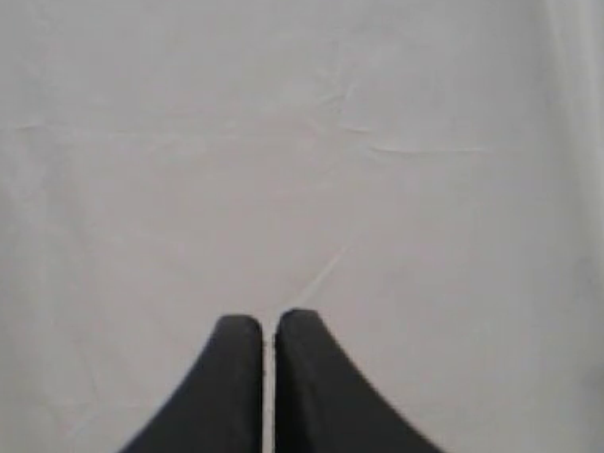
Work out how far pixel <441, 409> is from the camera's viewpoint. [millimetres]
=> 761 mm
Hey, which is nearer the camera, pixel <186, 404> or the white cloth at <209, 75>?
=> Pixel <186, 404>
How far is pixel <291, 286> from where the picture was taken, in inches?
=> 29.8 in
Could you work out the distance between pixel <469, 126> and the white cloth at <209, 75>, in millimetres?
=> 258 mm
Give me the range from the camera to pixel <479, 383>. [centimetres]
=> 76.5 cm
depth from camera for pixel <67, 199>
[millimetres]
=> 740 mm
